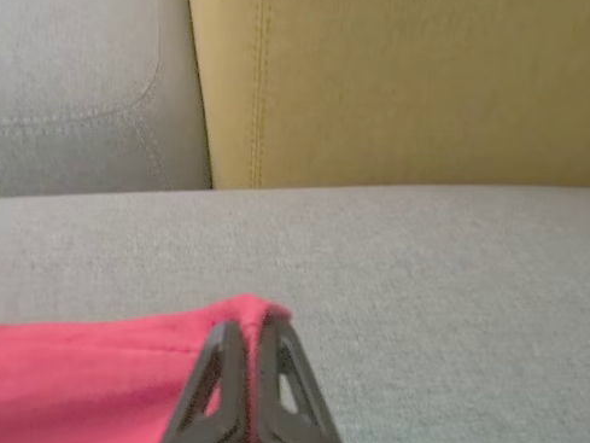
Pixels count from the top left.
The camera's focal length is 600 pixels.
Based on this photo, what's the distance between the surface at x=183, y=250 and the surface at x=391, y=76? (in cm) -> Roughly 17.6 cm.
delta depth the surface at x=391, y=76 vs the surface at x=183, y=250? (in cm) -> Roughly 10.8 cm.
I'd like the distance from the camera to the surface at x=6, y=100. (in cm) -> Roughly 40.2 cm.
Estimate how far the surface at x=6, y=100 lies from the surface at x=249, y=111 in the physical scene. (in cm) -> Roughly 16.8 cm.
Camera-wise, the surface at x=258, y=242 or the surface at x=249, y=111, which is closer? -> The surface at x=258, y=242.
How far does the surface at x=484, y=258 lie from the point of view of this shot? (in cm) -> Roughly 27.1 cm.
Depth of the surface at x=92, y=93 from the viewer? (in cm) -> Roughly 42.6 cm.
